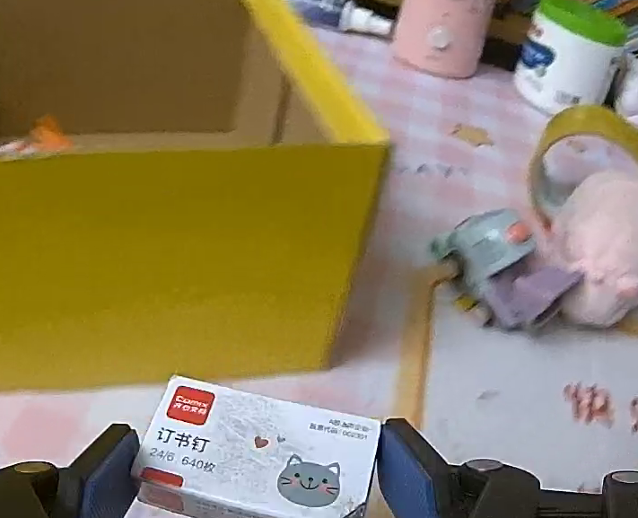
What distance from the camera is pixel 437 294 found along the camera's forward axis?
0.359 m

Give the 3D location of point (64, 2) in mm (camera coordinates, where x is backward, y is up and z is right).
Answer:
(-351, 152, -147)

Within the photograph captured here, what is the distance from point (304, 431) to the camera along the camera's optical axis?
0.466 ft

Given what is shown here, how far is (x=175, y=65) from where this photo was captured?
1.308ft

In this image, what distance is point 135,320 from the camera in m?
0.244

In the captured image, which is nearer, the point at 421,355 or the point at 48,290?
the point at 48,290

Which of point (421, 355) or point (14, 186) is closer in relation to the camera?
point (14, 186)

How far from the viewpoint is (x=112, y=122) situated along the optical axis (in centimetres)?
41.3

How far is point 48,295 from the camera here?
0.224 m

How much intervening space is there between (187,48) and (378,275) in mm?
181

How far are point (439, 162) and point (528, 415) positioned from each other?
0.223 m

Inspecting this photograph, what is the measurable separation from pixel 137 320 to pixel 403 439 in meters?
0.145

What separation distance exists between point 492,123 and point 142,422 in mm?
404

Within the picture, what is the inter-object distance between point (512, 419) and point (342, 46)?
0.424m

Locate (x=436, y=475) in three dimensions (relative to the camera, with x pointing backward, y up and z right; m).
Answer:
(-0.109, -0.037, 0.020)

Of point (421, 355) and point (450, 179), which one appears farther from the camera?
point (450, 179)

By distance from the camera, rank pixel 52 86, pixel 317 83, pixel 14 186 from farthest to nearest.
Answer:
pixel 52 86 → pixel 317 83 → pixel 14 186

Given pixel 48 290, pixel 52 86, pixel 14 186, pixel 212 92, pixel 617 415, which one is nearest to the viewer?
pixel 14 186

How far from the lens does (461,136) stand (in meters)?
0.515

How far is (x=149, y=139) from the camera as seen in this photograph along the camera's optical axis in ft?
1.377

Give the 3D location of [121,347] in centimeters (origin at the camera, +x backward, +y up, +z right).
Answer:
(-25.3, -3.5, -7.7)

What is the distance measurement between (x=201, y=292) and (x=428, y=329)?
0.452 ft

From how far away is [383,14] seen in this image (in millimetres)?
701
